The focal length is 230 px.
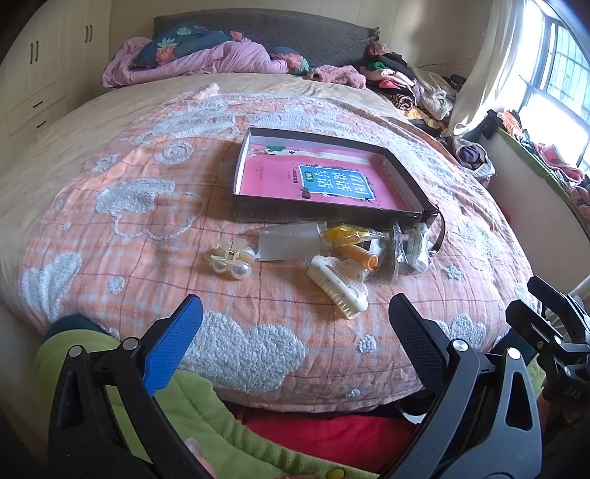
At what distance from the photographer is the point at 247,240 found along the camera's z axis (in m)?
0.26

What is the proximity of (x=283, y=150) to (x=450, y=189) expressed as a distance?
0.41m

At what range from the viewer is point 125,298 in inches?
7.41

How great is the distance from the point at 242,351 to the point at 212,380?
5.2 centimetres

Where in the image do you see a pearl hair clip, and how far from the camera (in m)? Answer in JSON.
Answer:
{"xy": [231, 258], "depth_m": 0.228}

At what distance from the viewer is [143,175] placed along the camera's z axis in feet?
1.04

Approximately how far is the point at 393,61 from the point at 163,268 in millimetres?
2117

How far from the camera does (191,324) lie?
9.3 centimetres

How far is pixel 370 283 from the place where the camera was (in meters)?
0.25

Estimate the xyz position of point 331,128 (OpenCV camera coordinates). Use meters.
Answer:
(0.102, -0.298, 0.577)

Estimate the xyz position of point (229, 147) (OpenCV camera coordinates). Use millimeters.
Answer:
(-124, -166, 399)

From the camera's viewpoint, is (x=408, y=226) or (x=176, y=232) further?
(x=408, y=226)

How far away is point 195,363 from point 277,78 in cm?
144.1

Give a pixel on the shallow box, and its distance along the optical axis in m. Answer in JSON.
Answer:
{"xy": [313, 215], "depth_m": 0.279}

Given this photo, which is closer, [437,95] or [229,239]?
[229,239]

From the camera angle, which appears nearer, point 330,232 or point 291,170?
point 330,232

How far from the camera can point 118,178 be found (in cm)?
30.0

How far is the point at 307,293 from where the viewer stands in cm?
23.3

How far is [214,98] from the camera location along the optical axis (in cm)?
64.0
